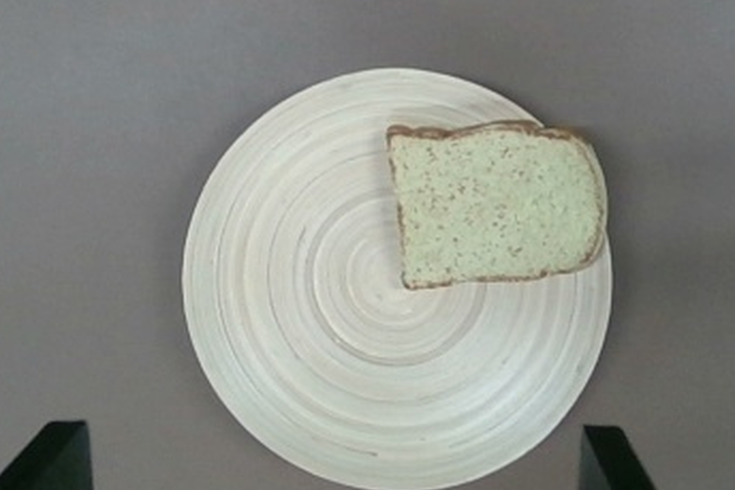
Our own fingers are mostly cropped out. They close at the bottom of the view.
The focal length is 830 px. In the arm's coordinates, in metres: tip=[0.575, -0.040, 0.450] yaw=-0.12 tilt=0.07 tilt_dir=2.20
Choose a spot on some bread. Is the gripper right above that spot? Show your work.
Bread: at (501, 200)
Spot straight below the gripper: (401, 225)
Error right in the picture ≈ 0.068 m
Error up in the picture ≈ 0.018 m
Picture right, in the arm's axes = (cos(yaw), sin(yaw)) = (cos(-0.12), sin(-0.12)) = (0.993, -0.120)
Picture up, in the arm's axes = (-sin(yaw), cos(yaw)) = (0.120, 0.993)
Move = error right × picture right + error up × picture up = 0.068 × (0.993, -0.120) + 0.018 × (0.120, 0.993) = (0.070, 0.010) m
New position = tip + move = (0.575, -0.040) + (0.070, 0.010) = (0.645, -0.030) m
Length of the move = √(0.070² + 0.010²) = 0.071 m
Lined up (within 0.02 m)? 0.071 ≥ 0.02, so no
